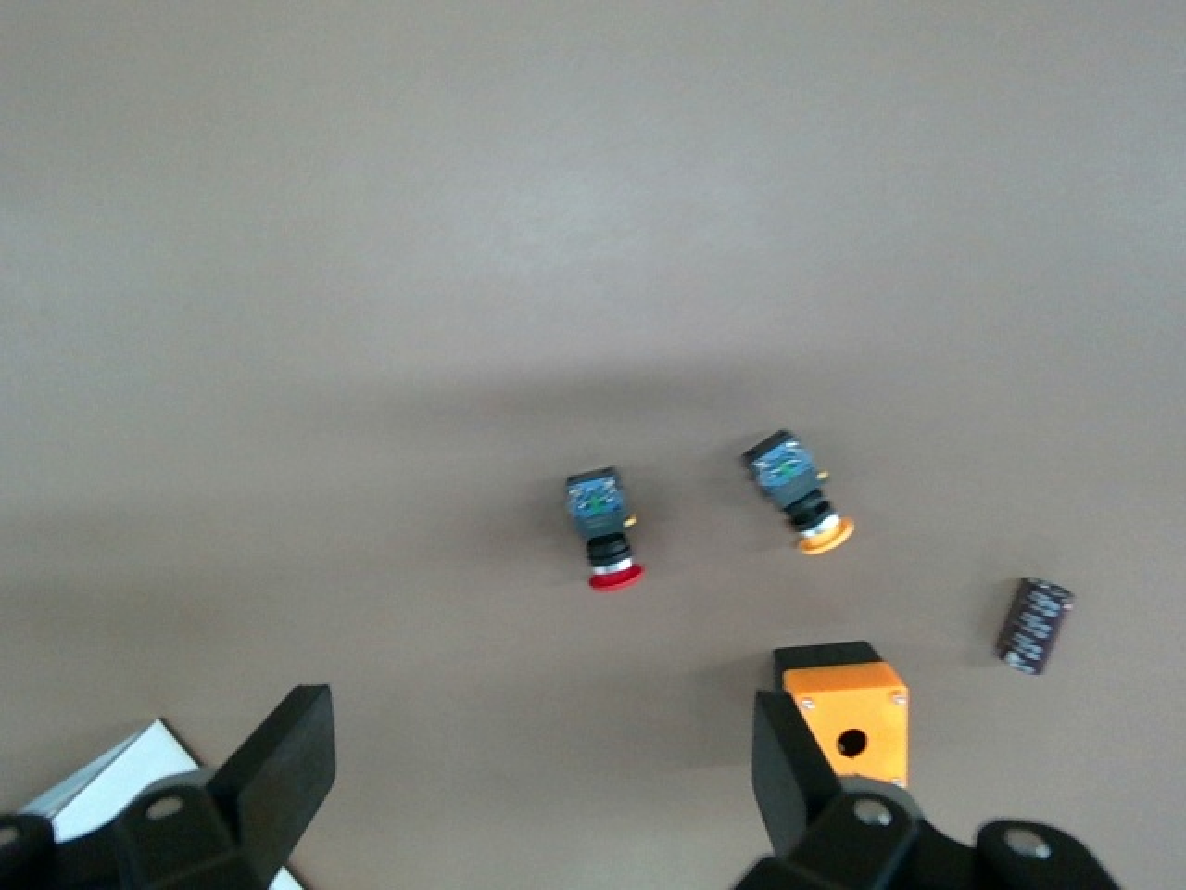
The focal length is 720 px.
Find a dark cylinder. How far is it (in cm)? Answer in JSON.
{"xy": [1040, 625], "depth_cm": 49.1}
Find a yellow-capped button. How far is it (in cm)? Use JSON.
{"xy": [801, 497], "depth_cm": 46.9}
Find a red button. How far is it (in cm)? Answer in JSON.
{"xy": [601, 536], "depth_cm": 47.7}
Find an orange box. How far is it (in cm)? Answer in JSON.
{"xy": [847, 716], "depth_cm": 46.5}
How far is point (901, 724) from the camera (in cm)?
46.6
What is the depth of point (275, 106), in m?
0.44
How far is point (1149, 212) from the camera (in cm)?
45.6
